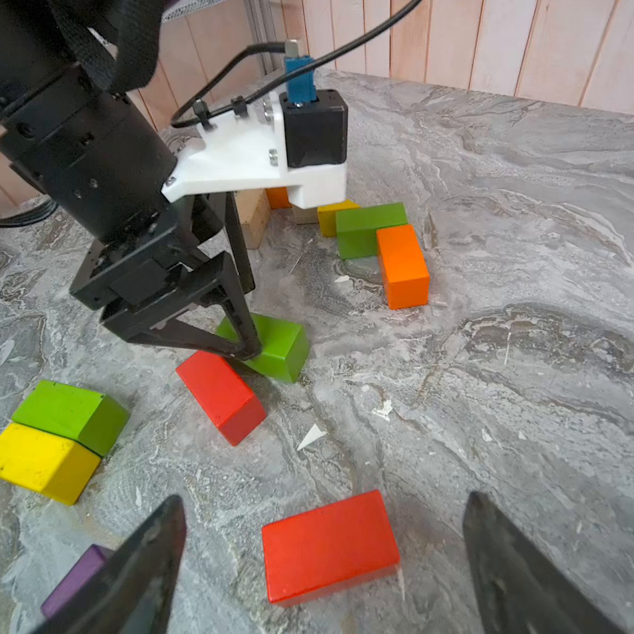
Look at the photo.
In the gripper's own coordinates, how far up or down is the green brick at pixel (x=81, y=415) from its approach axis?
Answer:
The gripper's vertical error to the green brick at pixel (x=81, y=415), expressed in its own frame, is 0.068 m down.
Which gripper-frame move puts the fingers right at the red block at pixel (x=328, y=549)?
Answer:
0.000 m to the left, 0.073 m down and 0.036 m forward from the fingertips.
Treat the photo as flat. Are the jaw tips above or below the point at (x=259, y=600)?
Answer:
In the photo, the jaw tips are above the point at (x=259, y=600).
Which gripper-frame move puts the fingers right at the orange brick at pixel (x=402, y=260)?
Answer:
0.054 m to the right, 0.001 m up and 0.193 m forward from the fingertips.
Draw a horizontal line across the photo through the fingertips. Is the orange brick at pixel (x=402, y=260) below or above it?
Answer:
In the photo, the orange brick at pixel (x=402, y=260) is above the fingertips.
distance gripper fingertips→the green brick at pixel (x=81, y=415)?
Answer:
0.206 m, roughly.
